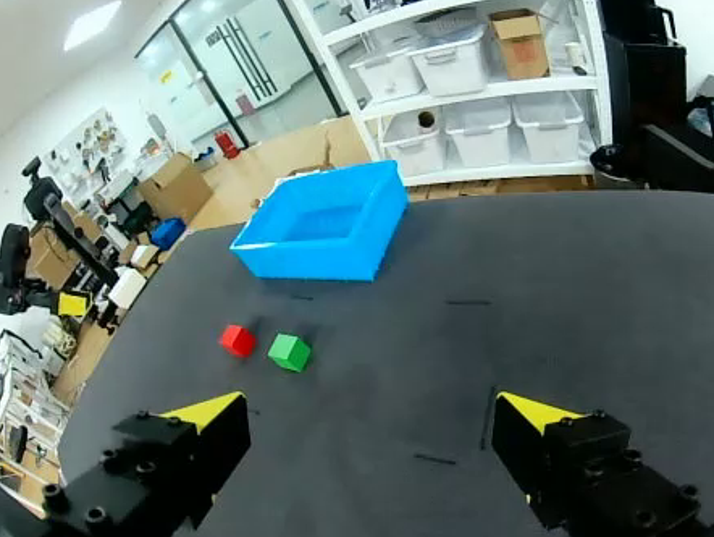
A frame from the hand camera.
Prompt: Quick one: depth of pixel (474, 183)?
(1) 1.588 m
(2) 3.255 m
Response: 1

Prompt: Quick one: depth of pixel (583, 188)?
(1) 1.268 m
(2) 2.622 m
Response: 1

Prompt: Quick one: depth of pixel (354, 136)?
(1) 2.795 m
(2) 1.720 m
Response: 1

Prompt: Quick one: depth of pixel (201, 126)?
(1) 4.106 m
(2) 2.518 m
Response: 1

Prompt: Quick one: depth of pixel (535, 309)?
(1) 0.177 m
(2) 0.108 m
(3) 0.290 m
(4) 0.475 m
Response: 3

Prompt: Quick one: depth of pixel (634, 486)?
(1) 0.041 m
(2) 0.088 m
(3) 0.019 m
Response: 1

